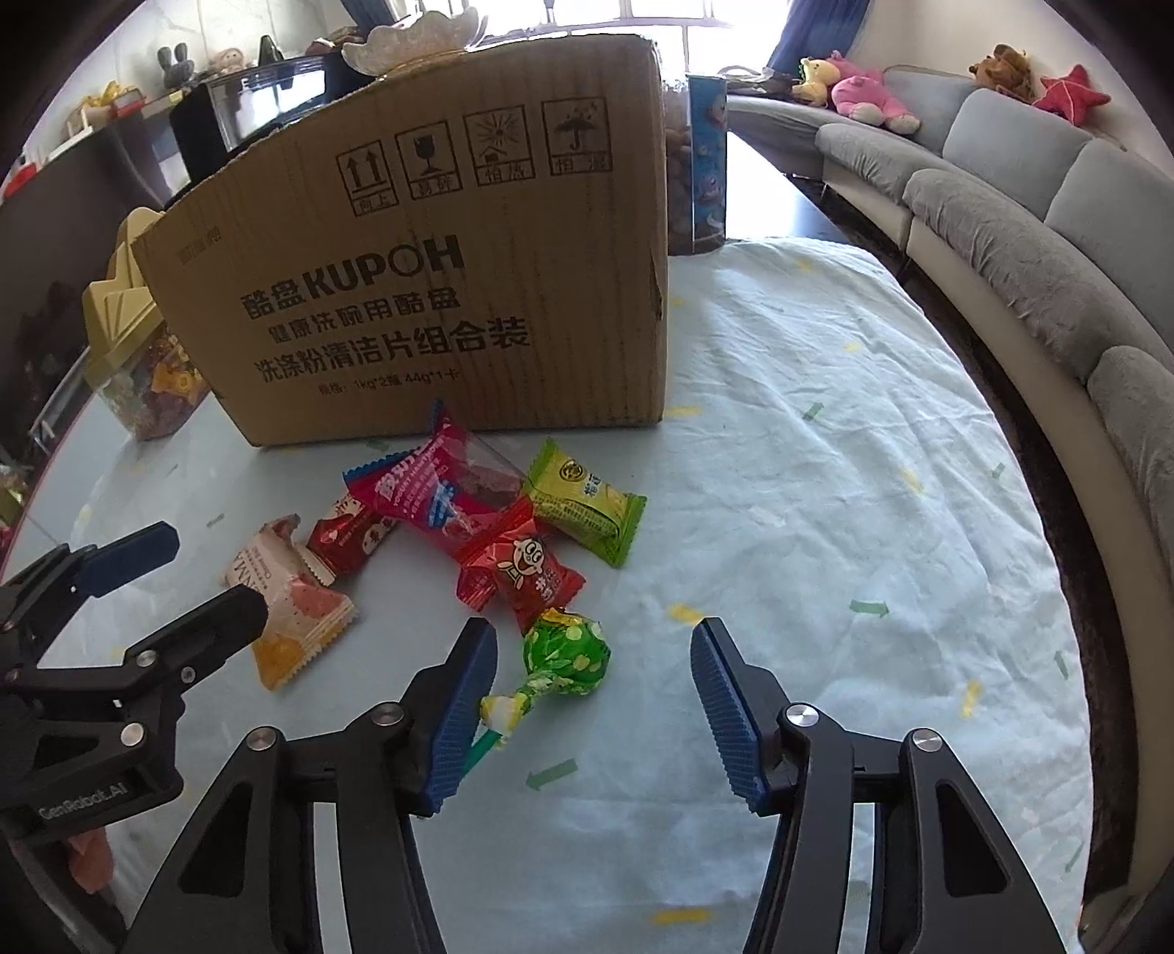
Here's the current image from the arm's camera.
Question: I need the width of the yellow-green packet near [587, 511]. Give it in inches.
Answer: That'd be about 0.9 inches.

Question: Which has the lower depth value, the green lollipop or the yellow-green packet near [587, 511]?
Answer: That would be the green lollipop.

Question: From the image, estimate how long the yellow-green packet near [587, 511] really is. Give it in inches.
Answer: 1.7 inches, roughly.

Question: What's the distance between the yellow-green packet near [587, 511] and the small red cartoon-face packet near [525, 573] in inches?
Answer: That's roughly 1.3 inches.

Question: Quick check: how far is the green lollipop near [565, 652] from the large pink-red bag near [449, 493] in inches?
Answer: About 2.4 inches apart.

